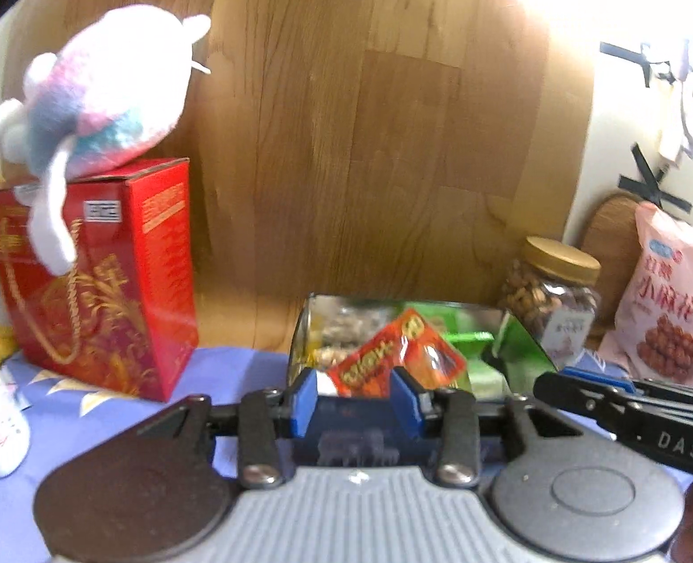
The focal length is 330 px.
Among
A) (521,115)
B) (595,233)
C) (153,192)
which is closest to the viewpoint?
(153,192)

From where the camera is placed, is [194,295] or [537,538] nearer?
[537,538]

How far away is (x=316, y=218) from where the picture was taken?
0.316 meters

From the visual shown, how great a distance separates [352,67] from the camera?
0.245 m

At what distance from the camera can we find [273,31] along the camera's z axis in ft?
0.736

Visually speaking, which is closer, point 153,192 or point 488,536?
point 488,536

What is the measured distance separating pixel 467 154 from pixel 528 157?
7.1cm

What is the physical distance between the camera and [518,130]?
0.273 m

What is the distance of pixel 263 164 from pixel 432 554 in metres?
0.305

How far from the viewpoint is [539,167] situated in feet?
0.963

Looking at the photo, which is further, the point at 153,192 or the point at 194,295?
the point at 194,295

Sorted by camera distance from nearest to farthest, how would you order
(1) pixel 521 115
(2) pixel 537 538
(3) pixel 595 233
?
(2) pixel 537 538 → (1) pixel 521 115 → (3) pixel 595 233

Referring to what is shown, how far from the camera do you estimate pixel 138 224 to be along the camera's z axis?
7.38 inches

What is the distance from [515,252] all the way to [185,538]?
1.266 ft

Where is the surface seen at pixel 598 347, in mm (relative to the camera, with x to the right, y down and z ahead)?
(366, 91, 374)

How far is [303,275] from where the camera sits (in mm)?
345

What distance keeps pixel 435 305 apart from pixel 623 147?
1.070 ft

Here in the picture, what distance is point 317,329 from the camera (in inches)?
11.84

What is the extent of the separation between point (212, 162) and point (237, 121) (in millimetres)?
45

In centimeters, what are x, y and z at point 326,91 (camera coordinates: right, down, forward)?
(-1.9, -16.6, 25.6)

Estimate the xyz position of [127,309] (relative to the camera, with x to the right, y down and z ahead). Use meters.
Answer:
(-0.159, 0.018, 0.204)

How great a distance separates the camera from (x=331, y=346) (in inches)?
11.90

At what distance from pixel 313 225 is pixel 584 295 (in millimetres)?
279
